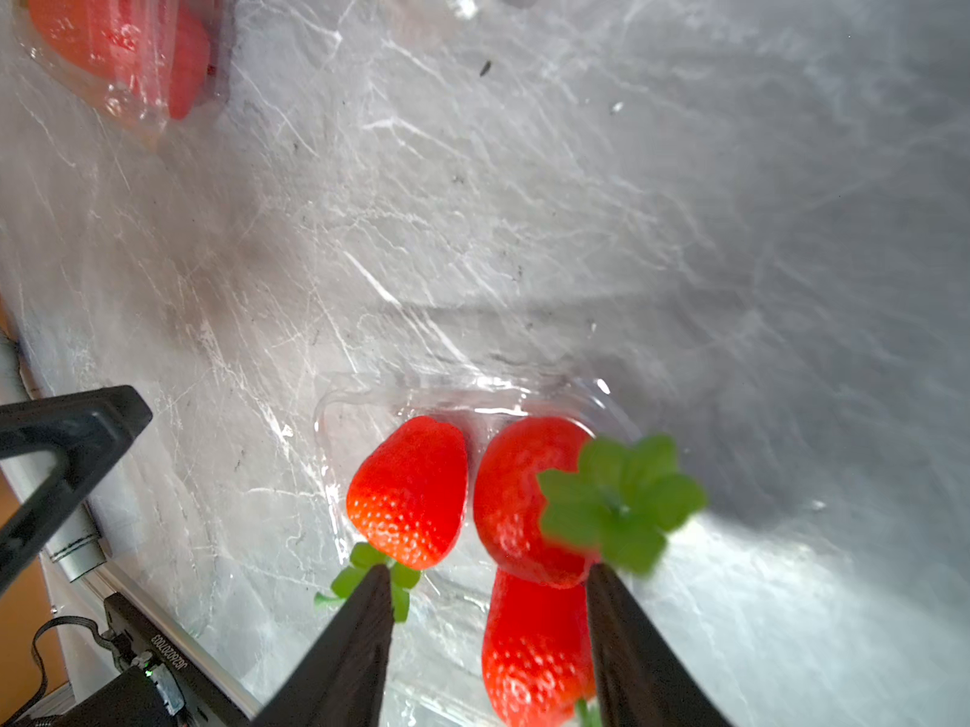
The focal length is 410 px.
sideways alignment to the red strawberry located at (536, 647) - right 0.5 inches
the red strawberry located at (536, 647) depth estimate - 4.3 inches
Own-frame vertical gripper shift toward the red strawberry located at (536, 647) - down
